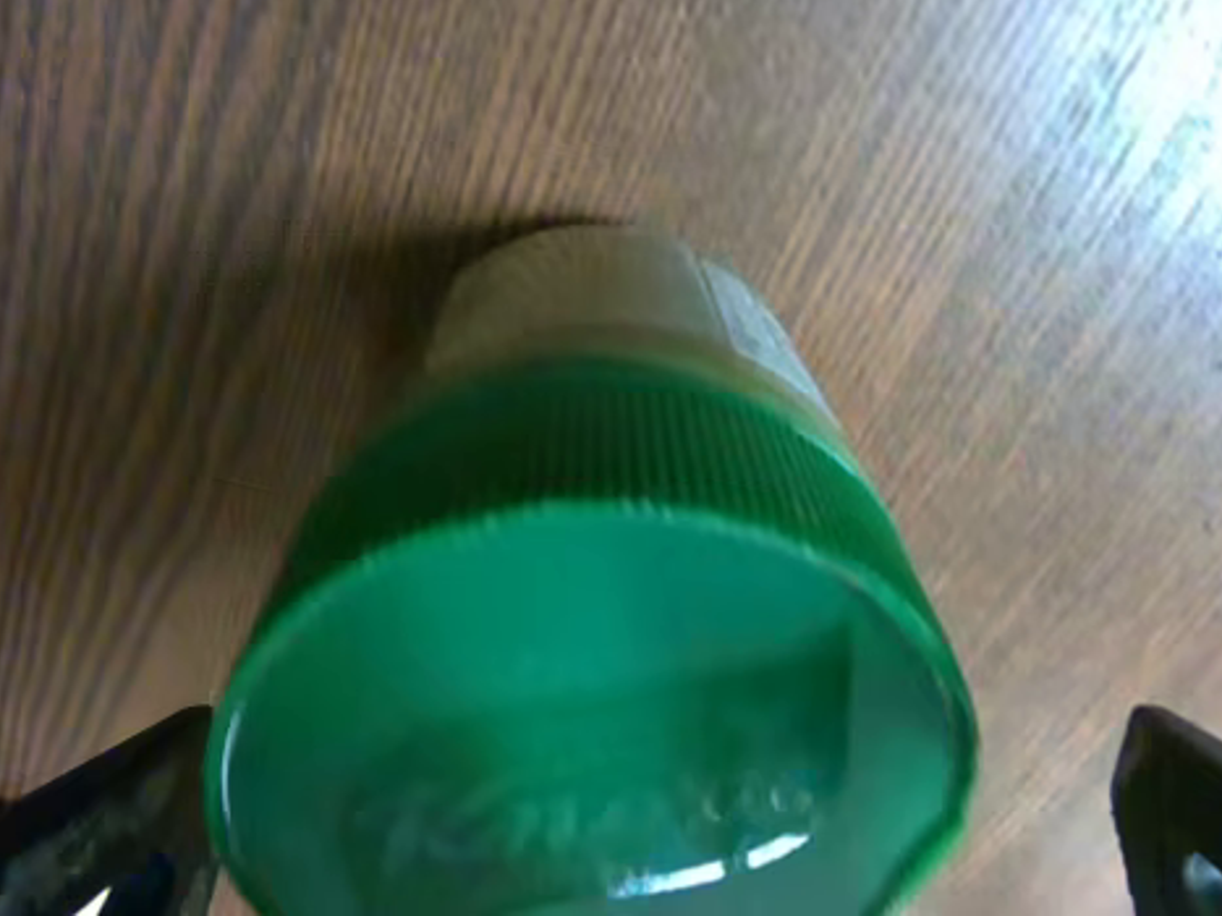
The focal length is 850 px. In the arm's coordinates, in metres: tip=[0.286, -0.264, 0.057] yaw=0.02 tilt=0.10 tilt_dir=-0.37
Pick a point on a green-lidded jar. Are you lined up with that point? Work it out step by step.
Green-lidded jar: pixel (595, 702)
Going straight down, the gripper lands at: (681, 753)
Offset right in the image: about -0.008 m
Offset up in the image: about 0.026 m
Image right, in the arm's axes = (cos(yaw), sin(yaw)) = (cos(0.02), sin(0.02)) = (1.000, 0.020)
Image up, in the arm's axes = (-sin(yaw), cos(yaw)) = (-0.020, 1.000)
Move = offset right * image right + offset up * image up = -0.008 * (1.000, 0.020) + 0.026 * (-0.020, 1.000) = (-0.009, 0.026) m
Goal = tip + move = (0.286, -0.264) + (-0.009, 0.026) = (0.277, -0.238) m
Distance to move = sqrt((-0.009)^2 + 0.026^2) = 0.028 m
Lined up (within 0.02 m)? 0.028 >= 0.02, so no
